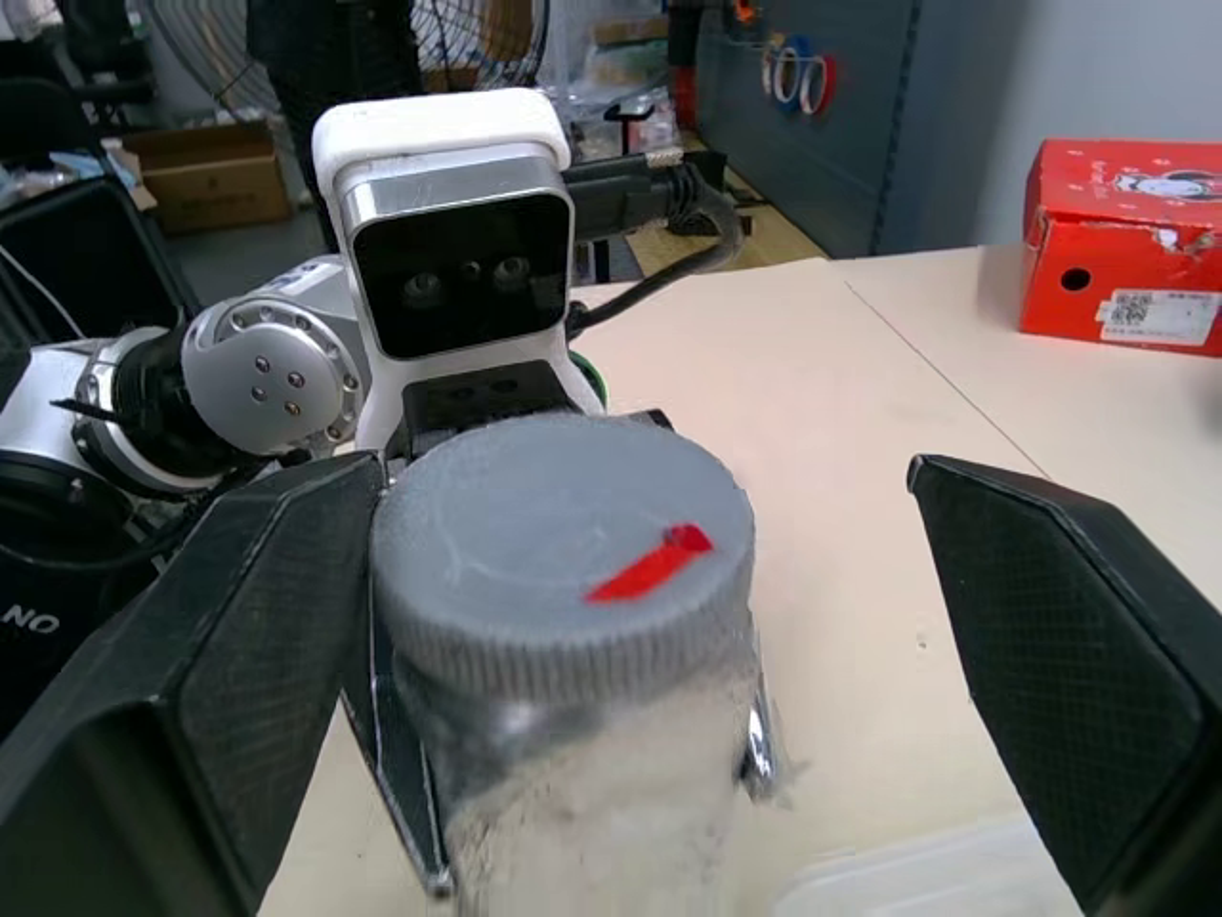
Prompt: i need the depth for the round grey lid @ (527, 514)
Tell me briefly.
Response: From the viewpoint of this photo, the round grey lid @ (527, 514) is 9cm away.

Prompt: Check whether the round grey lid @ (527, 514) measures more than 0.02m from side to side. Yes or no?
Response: Yes

